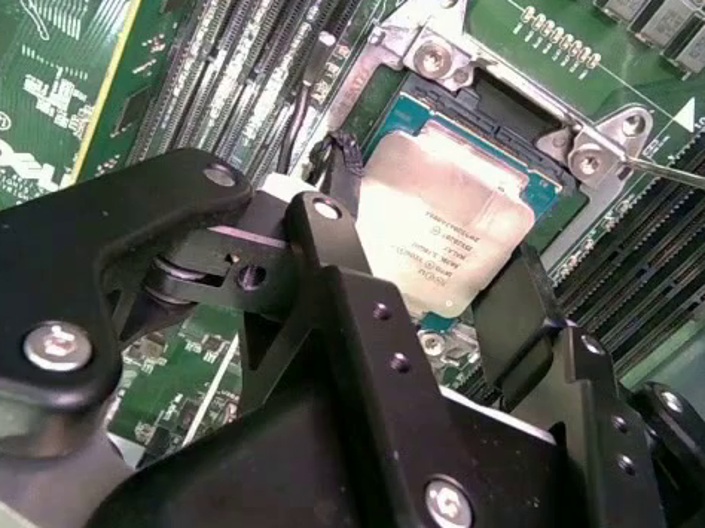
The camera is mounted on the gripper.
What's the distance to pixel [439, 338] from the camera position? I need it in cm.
17.7
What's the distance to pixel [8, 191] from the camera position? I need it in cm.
17.2
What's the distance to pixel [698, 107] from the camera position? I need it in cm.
13.9
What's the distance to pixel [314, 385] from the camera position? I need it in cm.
7.8
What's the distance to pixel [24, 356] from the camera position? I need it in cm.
5.9
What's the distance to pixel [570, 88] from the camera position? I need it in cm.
14.0
